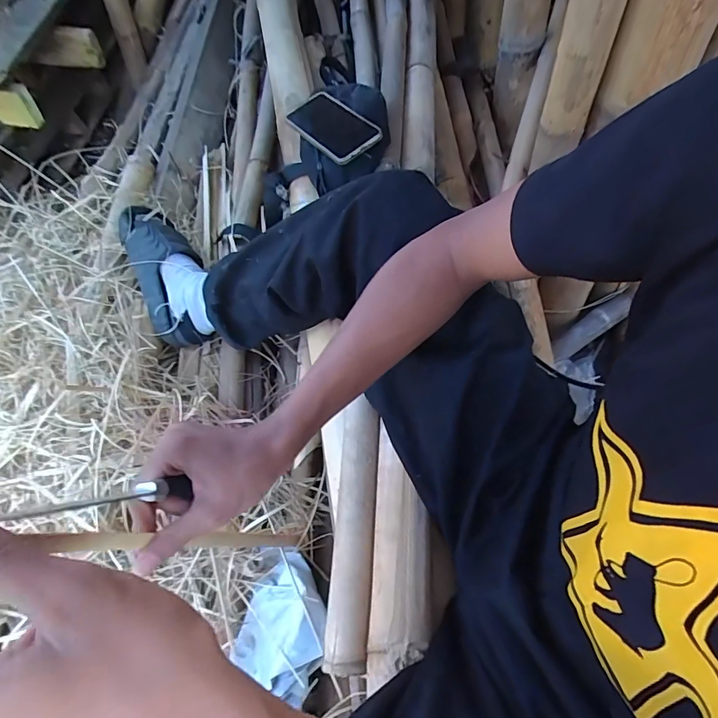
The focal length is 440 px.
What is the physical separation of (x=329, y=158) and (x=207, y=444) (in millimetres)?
468

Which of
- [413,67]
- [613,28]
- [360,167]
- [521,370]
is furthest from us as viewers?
[413,67]

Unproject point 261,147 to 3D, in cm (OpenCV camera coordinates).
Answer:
(-19.8, -42.9, 89.2)

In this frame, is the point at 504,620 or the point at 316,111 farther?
the point at 316,111

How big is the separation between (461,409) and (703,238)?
0.241 meters

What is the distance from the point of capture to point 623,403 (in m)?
0.257

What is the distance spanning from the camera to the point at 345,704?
47.4 centimetres

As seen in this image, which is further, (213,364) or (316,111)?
(213,364)

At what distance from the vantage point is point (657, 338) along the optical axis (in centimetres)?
23.7

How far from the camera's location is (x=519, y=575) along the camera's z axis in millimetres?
342

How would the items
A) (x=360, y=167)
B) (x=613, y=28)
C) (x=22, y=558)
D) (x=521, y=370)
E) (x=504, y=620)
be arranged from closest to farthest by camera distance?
1. (x=22, y=558)
2. (x=504, y=620)
3. (x=521, y=370)
4. (x=613, y=28)
5. (x=360, y=167)

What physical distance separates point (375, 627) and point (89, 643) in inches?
11.58

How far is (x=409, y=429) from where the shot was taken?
0.437 m

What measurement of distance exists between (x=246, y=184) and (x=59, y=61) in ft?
2.033

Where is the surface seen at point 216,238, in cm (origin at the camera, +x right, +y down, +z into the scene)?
(-26.2, -22.2, 81.2)

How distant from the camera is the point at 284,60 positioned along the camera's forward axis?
0.822 metres

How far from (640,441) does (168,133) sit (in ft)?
3.484

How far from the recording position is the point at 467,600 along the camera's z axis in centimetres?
38.4

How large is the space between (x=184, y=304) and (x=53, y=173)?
0.600 m

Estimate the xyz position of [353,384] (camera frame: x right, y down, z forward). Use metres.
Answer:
(-0.004, 0.022, 0.369)

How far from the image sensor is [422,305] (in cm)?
36.8

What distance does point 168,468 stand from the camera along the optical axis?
0.313 meters
